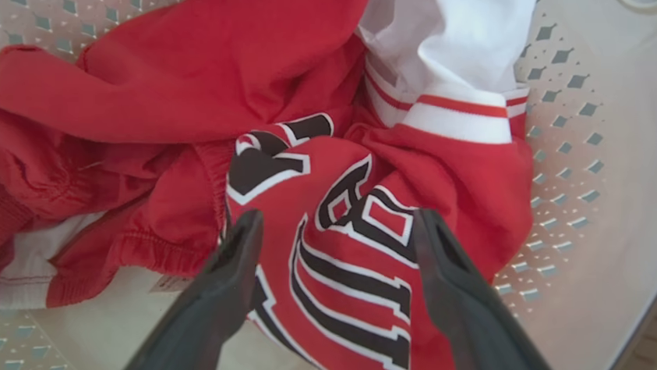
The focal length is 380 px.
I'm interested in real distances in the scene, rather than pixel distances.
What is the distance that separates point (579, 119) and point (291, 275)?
0.454ft

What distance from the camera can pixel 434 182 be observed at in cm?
14.0

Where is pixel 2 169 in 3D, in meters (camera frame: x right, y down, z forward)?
(-0.131, -0.006, 0.150)

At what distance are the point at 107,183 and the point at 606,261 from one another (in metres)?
0.201

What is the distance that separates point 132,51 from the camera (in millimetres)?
161

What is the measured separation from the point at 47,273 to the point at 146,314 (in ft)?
0.165

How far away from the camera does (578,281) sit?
11.7cm

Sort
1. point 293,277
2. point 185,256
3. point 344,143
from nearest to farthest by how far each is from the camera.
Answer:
point 293,277 < point 344,143 < point 185,256

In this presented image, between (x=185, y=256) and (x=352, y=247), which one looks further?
(x=185, y=256)

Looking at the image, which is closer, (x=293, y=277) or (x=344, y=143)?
(x=293, y=277)

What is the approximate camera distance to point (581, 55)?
0.153 meters

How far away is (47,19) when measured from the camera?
0.160 m

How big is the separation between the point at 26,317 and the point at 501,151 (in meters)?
0.221

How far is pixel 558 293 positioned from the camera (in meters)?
0.120

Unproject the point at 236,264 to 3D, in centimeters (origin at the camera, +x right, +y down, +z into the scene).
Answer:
(-2.2, 1.9, 9.0)

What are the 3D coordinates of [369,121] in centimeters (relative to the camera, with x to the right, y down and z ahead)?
(1.9, -2.9, 17.5)

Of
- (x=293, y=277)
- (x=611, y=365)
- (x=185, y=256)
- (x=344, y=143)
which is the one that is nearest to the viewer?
(x=611, y=365)

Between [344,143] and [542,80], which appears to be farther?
[542,80]

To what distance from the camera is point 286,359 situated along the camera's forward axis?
187 millimetres

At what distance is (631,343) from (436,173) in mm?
78

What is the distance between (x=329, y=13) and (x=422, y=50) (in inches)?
1.65

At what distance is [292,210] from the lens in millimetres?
129

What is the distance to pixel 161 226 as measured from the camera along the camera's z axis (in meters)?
0.161
